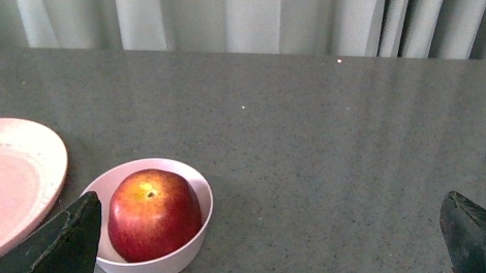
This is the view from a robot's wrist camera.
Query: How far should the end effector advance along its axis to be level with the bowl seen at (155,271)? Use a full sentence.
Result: The approach depth from the fingertips to the bowl is about 6.0 in.
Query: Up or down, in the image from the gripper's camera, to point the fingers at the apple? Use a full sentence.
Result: Aiming the end effector at the apple requires, in the camera image, a move down.
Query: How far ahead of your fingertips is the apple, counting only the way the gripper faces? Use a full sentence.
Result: The remaining forward travel before the fingers are even with the apple is 6.8 in.
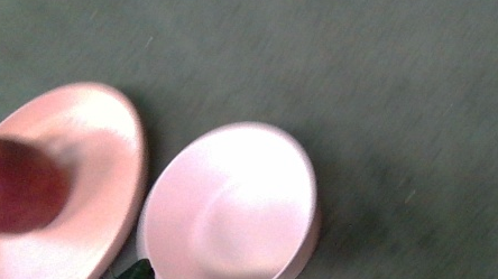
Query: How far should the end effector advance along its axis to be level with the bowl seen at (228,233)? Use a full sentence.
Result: The approach depth from the fingertips to the bowl seen at (228,233) is about 7.2 in.
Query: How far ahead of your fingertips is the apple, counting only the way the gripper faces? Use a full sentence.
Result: The remaining forward travel before the fingers are even with the apple is 8.9 in.
